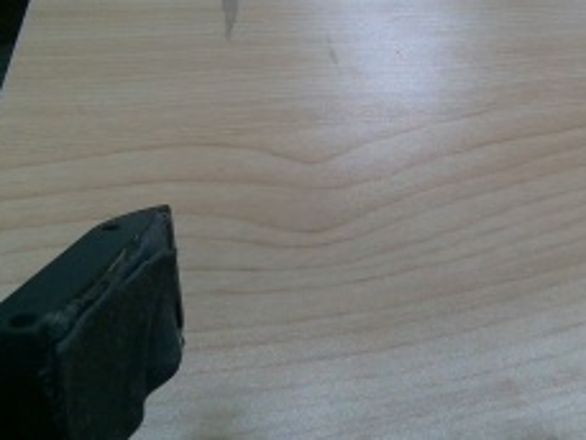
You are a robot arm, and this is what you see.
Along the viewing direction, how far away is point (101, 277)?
0.075 m
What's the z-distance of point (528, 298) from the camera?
0.128 m
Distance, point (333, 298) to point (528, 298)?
0.047 m
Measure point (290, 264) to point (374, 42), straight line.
0.100 m
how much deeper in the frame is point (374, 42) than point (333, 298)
0.066 m
